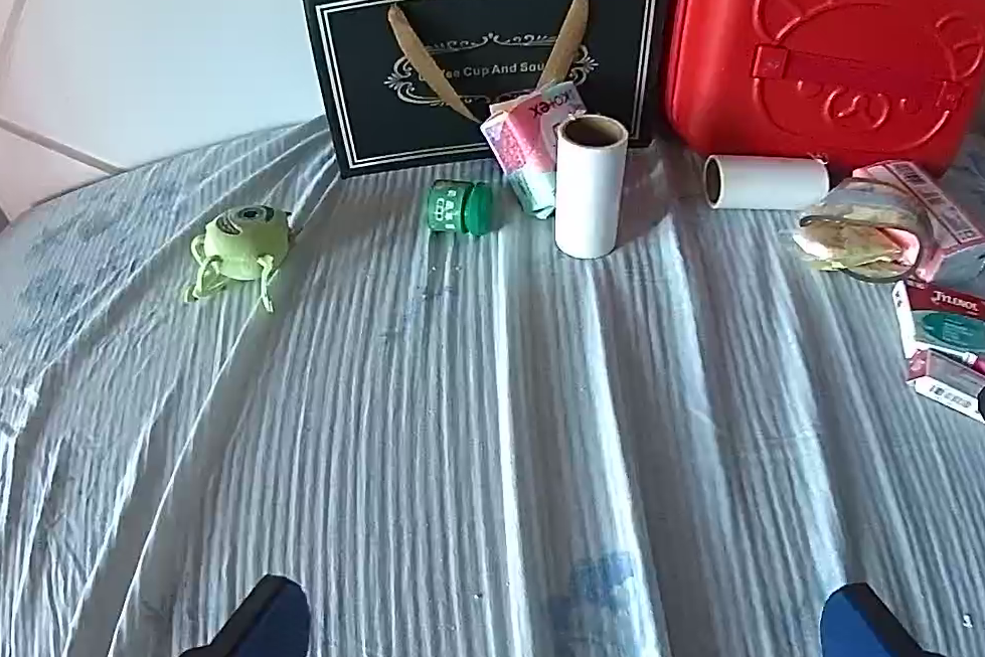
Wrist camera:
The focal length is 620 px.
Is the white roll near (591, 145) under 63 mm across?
Yes

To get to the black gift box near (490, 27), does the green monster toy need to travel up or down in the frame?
Up

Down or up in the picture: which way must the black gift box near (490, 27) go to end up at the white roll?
Down

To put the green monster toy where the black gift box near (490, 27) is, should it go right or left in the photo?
Right

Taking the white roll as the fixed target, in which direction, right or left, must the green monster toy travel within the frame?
Right

